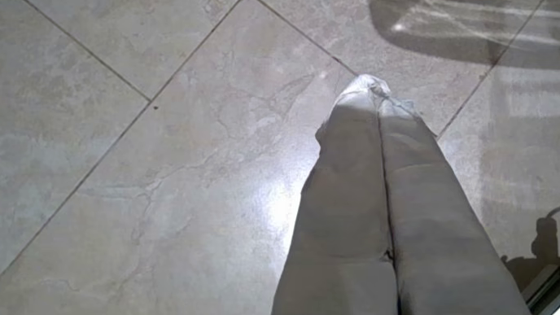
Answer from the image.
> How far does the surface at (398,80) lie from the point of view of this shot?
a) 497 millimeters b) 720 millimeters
b
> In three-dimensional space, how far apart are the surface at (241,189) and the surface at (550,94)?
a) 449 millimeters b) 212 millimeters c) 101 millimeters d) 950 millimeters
a
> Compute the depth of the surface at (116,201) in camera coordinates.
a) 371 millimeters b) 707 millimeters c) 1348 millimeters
b
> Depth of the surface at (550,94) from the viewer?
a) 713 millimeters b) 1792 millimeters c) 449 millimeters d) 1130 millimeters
a
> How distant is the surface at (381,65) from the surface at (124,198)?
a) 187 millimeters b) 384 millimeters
b
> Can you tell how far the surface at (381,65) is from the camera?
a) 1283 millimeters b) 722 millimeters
b
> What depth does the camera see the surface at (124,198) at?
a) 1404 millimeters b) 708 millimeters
b
